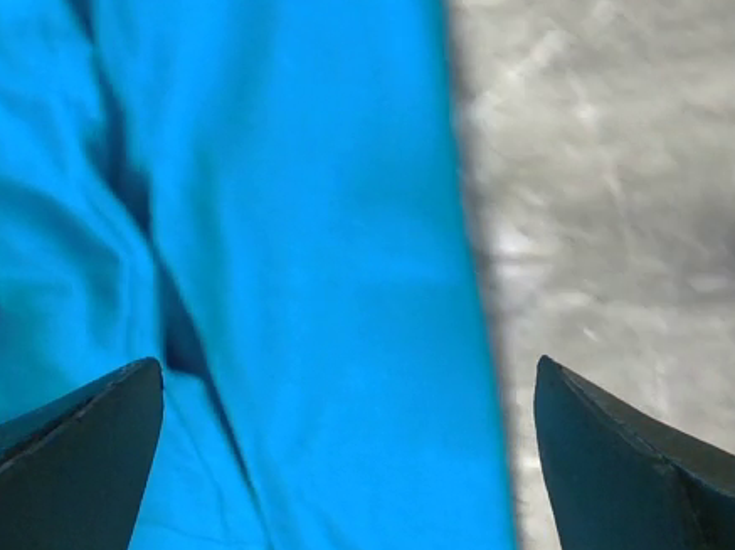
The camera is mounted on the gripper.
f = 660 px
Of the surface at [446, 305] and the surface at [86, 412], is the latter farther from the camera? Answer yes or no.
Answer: no
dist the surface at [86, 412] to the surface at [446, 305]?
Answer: The distance from the surface at [86, 412] to the surface at [446, 305] is 12.5 cm.
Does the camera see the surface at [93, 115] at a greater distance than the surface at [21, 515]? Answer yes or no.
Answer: yes
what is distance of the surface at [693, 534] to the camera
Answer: From the viewpoint of this photo, the surface at [693, 534] is 7.4 cm away.
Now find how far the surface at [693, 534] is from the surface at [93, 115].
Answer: From the surface at [93, 115] to the surface at [693, 534] it is 21.2 cm.
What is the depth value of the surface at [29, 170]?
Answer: The image puts the surface at [29, 170] at a depth of 23.6 cm.
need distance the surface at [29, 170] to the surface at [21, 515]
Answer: As the crow flies, the surface at [29, 170] to the surface at [21, 515] is 17.9 cm.
